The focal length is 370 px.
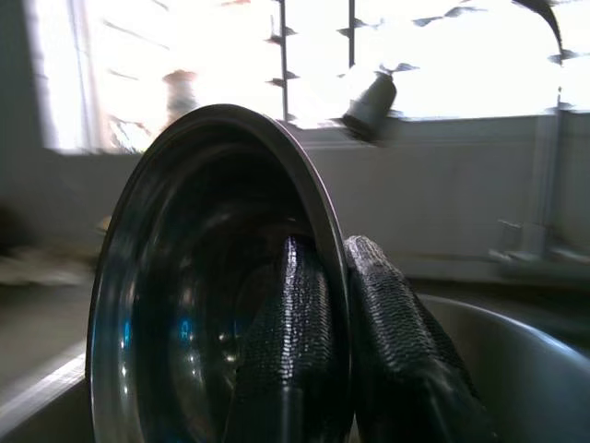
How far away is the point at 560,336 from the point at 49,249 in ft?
2.670

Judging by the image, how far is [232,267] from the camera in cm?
18.1

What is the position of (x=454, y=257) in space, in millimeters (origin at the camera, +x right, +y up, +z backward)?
(215, -52, -508)

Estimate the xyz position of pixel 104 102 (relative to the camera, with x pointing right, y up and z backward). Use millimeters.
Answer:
(-413, 250, -810)

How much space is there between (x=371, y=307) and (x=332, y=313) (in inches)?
0.42

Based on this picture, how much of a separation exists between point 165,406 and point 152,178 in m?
0.106

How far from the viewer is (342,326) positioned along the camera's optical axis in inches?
2.96

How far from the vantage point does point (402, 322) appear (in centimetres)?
6.4

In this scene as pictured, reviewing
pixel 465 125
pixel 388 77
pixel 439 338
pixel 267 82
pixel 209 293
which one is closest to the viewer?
pixel 439 338

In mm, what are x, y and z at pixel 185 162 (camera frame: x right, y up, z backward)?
(-48, 24, -163)

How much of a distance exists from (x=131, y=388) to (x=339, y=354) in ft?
0.484

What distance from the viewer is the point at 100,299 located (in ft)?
0.606

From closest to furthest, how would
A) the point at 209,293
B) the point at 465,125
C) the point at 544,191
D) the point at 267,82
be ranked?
the point at 209,293 < the point at 544,191 < the point at 465,125 < the point at 267,82

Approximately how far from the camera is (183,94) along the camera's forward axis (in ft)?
2.426

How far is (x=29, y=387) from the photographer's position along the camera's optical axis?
30.7 centimetres

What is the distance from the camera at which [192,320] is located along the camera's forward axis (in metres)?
0.188

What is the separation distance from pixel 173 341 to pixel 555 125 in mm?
393

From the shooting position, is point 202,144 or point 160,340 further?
point 160,340

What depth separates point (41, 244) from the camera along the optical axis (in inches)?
30.68

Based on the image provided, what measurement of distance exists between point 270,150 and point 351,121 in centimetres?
21.4

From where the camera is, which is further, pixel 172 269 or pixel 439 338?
pixel 172 269

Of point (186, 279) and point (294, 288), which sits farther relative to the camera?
point (186, 279)

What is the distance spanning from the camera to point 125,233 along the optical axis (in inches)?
7.34
